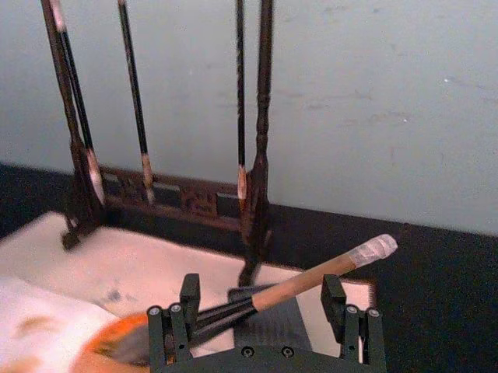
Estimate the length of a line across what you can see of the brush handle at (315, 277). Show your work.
Actual size ≈ 11.6 cm
Edge pixels: (255, 306), (394, 240)
Apparent size = √((394 - 255)² + (306 - 240)²) = 154 px
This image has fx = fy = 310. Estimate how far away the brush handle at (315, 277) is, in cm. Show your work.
Distance = focal length · actual size / apparent size = 310 · 11.6 / 154 = 23.4 cm
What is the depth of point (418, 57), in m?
0.375
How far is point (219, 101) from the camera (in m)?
0.486
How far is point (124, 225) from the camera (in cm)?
46.7
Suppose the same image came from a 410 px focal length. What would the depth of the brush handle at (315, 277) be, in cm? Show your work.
Distance = focal length · actual size / apparent size = 410 · 11.6 / 154 = 30.9 cm
